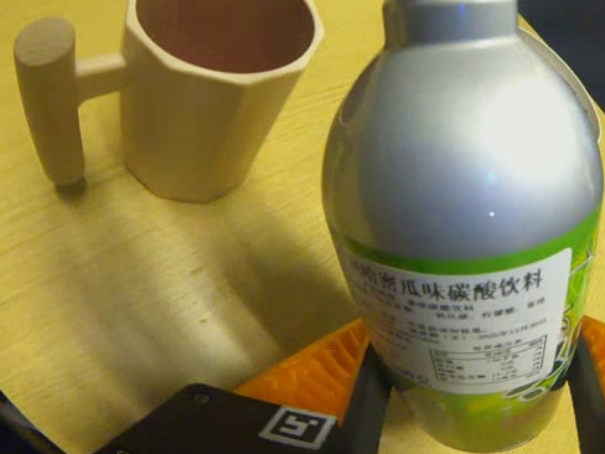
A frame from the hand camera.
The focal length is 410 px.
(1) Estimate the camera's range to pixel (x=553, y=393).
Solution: 10.4 cm
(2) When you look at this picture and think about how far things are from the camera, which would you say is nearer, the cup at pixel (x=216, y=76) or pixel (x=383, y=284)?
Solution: pixel (x=383, y=284)
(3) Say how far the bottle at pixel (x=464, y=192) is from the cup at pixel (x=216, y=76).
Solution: 10.3 cm
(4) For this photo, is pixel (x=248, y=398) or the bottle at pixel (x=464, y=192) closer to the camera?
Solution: the bottle at pixel (x=464, y=192)
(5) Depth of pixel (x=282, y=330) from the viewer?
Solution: 20.9 cm
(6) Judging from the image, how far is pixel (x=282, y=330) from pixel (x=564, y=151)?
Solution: 17.8 cm
